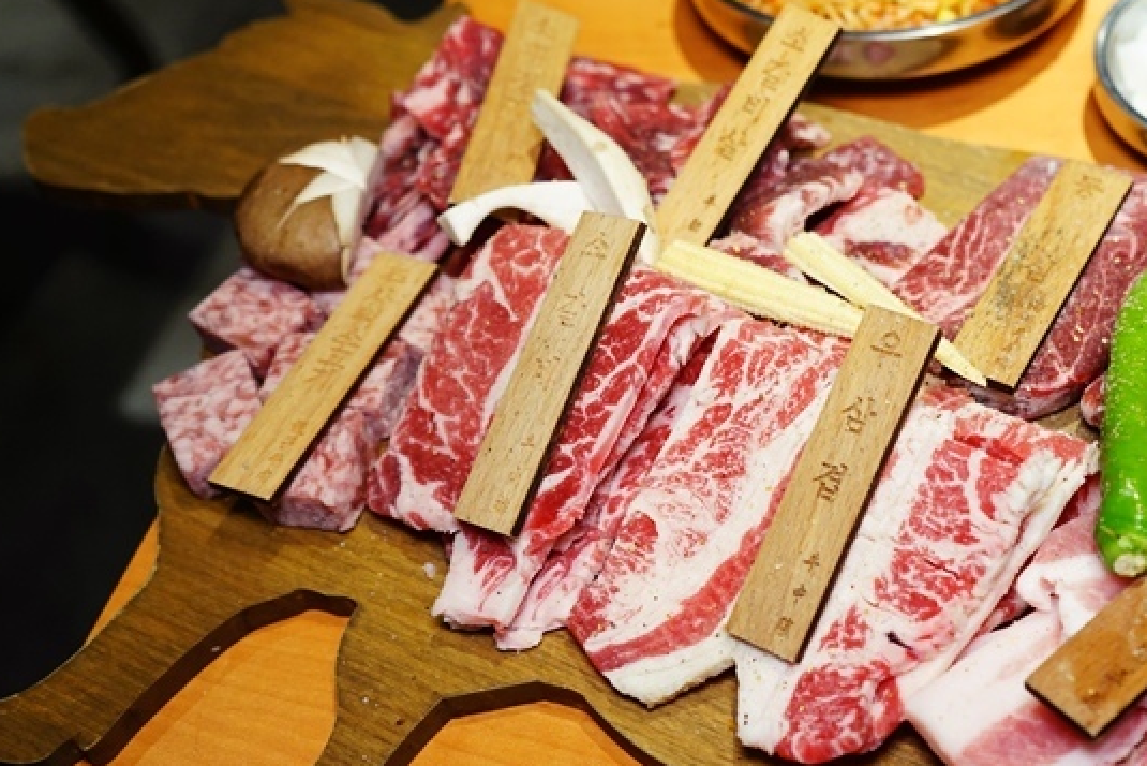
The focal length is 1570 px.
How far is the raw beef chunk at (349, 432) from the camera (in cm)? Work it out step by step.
Edge pixels: (398, 336), (321, 530)
True span: about 7.1 cm
Apparent span = sqrt((398 - 321)^2 + (530 - 336)^2) = 209 px
Depth = focal length * true span / apparent span = 1570 * 7.1 / 209 = 53.3 cm
